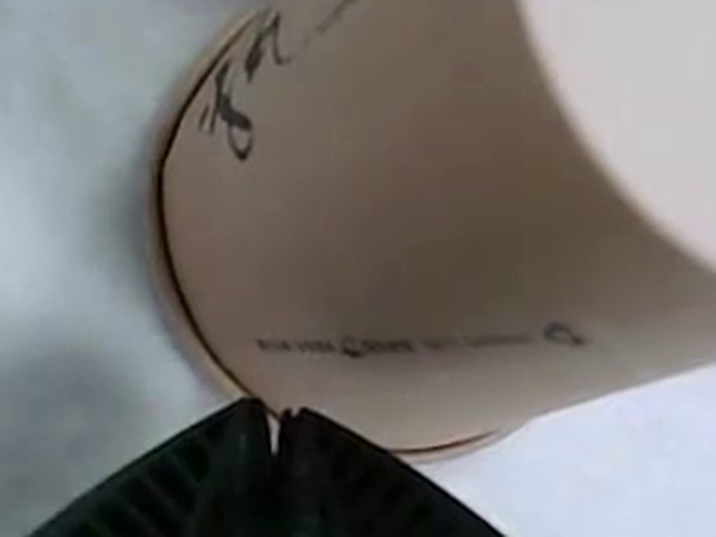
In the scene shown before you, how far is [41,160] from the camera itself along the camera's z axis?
0.514 ft

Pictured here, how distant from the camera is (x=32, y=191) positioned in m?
0.155

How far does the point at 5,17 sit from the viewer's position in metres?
0.160

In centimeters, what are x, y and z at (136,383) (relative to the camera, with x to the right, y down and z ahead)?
(-3.2, 1.7, 15.3)

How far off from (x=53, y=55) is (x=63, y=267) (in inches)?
1.27

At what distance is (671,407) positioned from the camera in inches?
6.98

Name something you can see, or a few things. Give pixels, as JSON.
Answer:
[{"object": "upside-down cup", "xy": [569, 148]}]

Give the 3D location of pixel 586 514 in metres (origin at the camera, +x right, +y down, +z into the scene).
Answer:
(0.036, 0.039, 0.167)

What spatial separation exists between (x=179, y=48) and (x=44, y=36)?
0.021 m

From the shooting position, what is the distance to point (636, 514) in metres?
0.170

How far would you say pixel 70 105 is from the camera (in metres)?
0.160

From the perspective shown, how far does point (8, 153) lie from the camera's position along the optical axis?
0.510 feet

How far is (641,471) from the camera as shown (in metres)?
0.172
